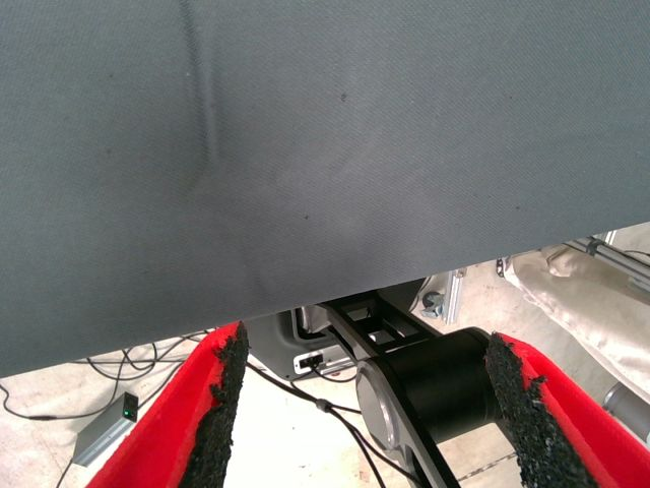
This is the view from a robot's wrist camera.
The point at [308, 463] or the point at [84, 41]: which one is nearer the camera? point at [84, 41]
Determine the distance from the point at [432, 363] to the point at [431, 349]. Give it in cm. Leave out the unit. 2.3
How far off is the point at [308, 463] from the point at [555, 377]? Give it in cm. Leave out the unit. 173.5
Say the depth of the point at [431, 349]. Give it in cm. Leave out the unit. 49.8
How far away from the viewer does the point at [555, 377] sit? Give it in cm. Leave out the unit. 7.5
